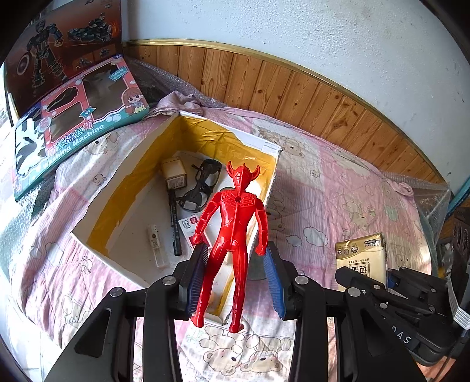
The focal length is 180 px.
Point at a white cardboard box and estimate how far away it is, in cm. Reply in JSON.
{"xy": [123, 182], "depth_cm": 25.9}
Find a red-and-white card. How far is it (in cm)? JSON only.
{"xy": [186, 228], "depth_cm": 31.7}
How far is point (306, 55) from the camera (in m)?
0.377
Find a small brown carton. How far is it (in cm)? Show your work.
Pixel: (174, 175)
Edges: (163, 176), (185, 169)
Apparent size = √((185 − 163)² + (176 − 169)²) = 23 px
True size ≈ 4.4 cm
Distance from the camera = focal length × true size ÷ apparent size = 180 × 4.4 ÷ 23 = 34.4 cm
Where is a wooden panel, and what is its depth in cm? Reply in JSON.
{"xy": [293, 88], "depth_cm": 47.3}
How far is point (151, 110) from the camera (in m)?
0.429
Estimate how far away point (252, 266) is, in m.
0.317
